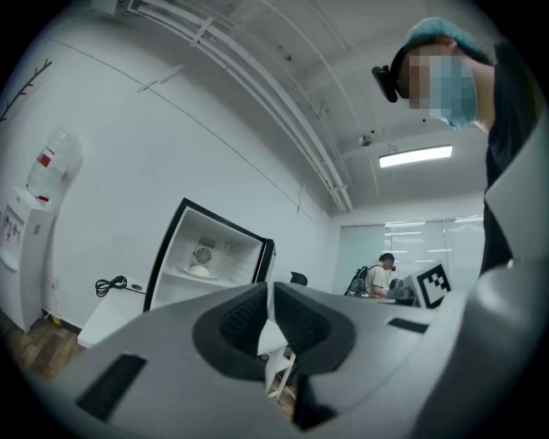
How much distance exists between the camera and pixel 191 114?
0.938 m

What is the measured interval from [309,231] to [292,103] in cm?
194.1

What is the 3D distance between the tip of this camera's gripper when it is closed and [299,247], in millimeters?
2018

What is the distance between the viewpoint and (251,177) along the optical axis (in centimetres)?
145.4

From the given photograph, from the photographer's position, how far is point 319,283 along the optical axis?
2451mm

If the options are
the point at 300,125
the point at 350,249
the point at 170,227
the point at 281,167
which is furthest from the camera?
the point at 350,249

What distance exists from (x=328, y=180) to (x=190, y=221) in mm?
2183

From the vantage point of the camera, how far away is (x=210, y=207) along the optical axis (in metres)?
1.106

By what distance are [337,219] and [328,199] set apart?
0.548 meters

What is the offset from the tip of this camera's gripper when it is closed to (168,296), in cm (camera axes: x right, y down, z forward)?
(-49.2, 30.2, 33.6)

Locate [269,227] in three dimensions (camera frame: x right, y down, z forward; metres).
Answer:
(-0.048, 0.105, 1.622)

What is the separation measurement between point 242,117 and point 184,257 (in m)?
1.700

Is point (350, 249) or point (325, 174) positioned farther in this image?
point (350, 249)

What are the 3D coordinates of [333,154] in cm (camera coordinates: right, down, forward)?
(109.6, -119.1, 211.1)

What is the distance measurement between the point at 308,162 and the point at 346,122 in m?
1.054

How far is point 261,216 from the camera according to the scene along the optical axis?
1.531m

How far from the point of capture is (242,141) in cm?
137.0

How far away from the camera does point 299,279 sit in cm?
154.9

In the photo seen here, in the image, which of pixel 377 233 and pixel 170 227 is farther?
pixel 377 233

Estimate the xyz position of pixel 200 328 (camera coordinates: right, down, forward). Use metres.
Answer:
(-0.035, 0.052, 0.046)

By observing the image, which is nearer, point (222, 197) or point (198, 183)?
point (198, 183)

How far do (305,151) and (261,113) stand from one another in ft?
2.898

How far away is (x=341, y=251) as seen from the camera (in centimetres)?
264.3

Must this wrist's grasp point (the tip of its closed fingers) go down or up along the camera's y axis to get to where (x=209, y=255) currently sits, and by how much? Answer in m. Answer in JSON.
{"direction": "down", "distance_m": 0.139}

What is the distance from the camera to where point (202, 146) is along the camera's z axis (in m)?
1.044

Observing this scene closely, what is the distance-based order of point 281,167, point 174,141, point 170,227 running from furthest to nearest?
point 281,167 → point 174,141 → point 170,227

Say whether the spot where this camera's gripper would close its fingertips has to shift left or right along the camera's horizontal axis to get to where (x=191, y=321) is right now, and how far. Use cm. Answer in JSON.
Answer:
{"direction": "left", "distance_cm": 5.0}
